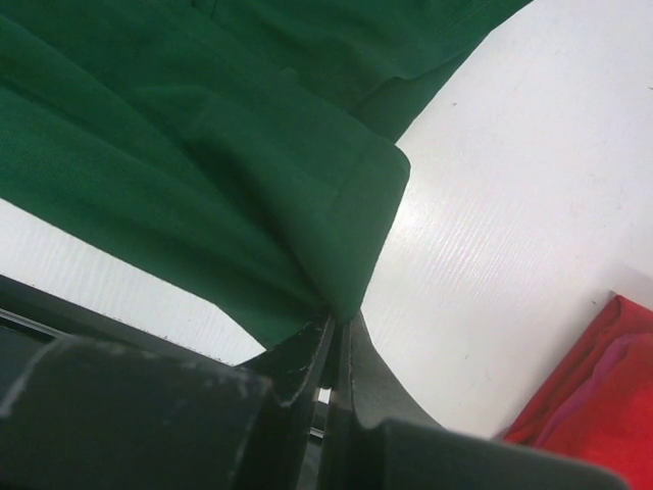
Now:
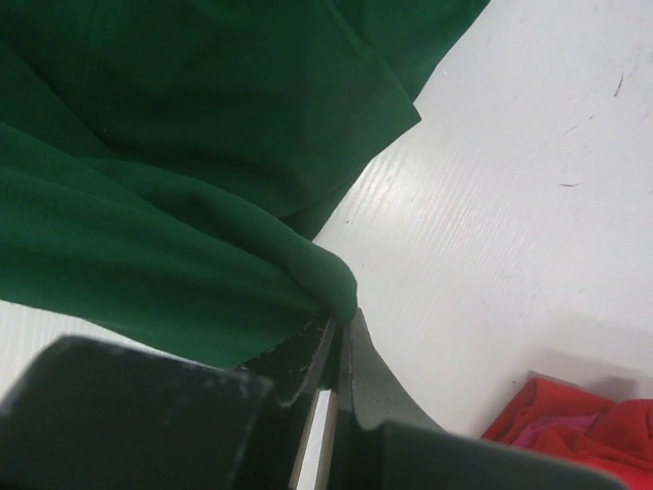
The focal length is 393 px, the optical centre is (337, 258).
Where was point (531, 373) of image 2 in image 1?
[611, 293]
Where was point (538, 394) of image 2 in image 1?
[622, 311]
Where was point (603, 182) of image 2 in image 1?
out of view
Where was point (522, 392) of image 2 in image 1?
[603, 313]
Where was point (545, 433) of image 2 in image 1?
[637, 342]
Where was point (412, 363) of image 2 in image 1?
[497, 265]
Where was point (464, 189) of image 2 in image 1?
[560, 81]
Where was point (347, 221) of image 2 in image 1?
[451, 98]
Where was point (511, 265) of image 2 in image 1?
[598, 168]
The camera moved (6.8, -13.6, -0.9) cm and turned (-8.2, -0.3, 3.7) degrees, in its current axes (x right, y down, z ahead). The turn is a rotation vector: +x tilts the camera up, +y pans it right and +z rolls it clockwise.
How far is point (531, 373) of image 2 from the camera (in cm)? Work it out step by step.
In image 1: (611, 293)
Lens distortion: small
Corrected for the turn = (611, 293) rotated by (8.2, 0.3, -3.7) degrees = (614, 219)
Disparity in y = 219 - 373 = -154 px
Pixels from centre = 219 - 258 = -39 px
Depth = (focal length · move down - pixels from centre · move ahead) / disparity = (393 · (-13.6) - (-39) · (-0.9)) / (-154) = (-5344.8 - 35.1) / (-154) = -5379.9 / (-154) = 34.9 cm
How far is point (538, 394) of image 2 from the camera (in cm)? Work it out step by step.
In image 1: (622, 311)
Lens distortion: small
Corrected for the turn = (622, 311) rotated by (8.2, 0.3, -3.7) degrees = (625, 236)
Disparity in y = 236 - 394 = -158 px
Pixels from centre = 236 - 258 = -22 px
Depth = (focal length · move down - pixels from centre · move ahead) / disparity = (393 · (-13.6) - (-22) · (-0.9)) / (-158) = (-5344.8 - 19.8) / (-158) = -5364.6 / (-158) = 34.0 cm
